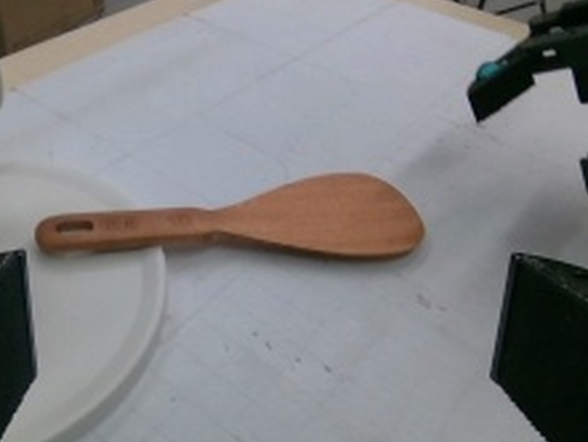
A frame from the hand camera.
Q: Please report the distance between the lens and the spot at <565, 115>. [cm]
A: ~49.9cm
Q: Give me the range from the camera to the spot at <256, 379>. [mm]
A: ~265mm
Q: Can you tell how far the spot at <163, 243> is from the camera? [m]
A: ~0.306m
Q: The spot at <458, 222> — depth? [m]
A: ~0.376m
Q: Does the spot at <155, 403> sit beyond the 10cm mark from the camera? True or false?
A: true
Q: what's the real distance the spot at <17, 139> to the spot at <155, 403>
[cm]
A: ~23.1cm
